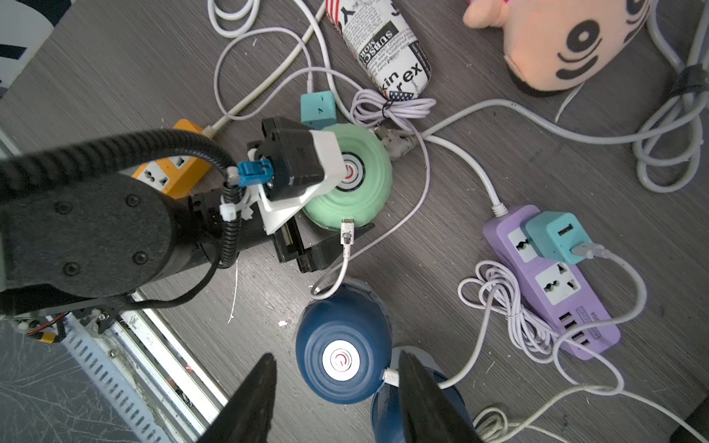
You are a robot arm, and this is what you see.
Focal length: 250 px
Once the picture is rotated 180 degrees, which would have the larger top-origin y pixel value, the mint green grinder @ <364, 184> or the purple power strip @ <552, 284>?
the mint green grinder
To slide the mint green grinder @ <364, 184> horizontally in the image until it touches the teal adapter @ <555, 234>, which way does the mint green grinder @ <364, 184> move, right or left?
right
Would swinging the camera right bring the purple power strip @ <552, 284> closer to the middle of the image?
yes
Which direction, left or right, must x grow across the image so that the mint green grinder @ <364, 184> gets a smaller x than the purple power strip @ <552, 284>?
right
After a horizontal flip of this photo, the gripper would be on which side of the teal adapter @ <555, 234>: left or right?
right
